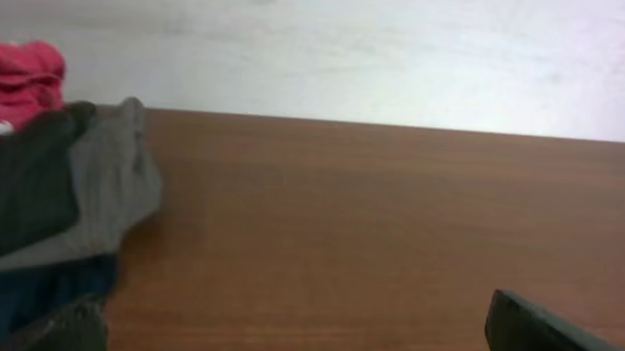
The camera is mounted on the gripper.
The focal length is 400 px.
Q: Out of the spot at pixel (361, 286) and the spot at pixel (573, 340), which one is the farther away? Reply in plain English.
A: The farther one is the spot at pixel (361, 286).
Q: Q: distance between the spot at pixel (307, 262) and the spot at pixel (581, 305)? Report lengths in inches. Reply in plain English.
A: About 9.4 in apart.
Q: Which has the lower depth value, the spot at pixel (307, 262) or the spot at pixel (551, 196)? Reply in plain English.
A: The spot at pixel (307, 262) is nearer.
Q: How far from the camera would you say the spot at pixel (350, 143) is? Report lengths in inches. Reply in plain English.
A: It's about 22.3 in away.
